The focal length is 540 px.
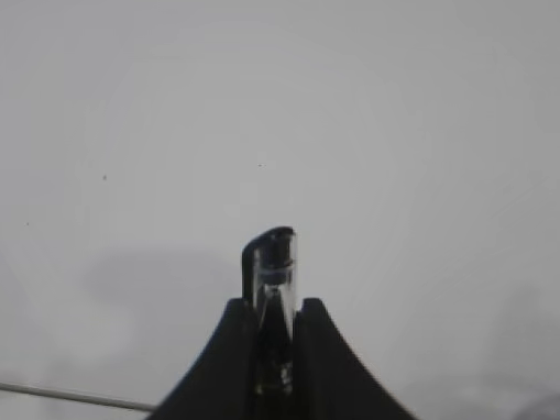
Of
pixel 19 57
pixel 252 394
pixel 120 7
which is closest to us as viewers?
pixel 252 394

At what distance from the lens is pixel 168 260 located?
1.173ft

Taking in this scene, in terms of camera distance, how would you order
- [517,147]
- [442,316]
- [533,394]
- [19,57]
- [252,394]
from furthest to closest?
[19,57] → [517,147] → [442,316] → [533,394] → [252,394]

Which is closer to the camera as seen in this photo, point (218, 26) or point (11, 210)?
point (11, 210)

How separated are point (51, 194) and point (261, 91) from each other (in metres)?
0.20

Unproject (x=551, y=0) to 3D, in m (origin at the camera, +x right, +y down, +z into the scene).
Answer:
(0.287, -0.222, 0.574)

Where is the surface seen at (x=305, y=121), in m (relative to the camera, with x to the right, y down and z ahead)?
(0.021, -0.074, 0.450)

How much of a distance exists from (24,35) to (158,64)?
0.513ft

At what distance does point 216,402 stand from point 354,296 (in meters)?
0.27

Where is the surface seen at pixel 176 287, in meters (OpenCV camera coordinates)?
(-0.066, 0.049, 0.343)

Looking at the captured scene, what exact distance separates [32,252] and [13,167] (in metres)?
0.09

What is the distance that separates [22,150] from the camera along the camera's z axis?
0.43 m

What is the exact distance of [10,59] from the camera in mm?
524

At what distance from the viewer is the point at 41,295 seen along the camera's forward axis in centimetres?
34.1

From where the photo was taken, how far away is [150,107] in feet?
1.54

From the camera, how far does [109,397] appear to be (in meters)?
0.30

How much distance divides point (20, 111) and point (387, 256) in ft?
1.11

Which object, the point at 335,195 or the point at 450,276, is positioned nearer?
the point at 450,276

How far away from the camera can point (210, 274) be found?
0.35 meters

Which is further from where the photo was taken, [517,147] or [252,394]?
[517,147]

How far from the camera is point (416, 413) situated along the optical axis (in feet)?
0.94

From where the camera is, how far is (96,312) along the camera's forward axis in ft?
1.09

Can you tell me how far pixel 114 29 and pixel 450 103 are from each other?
0.34m
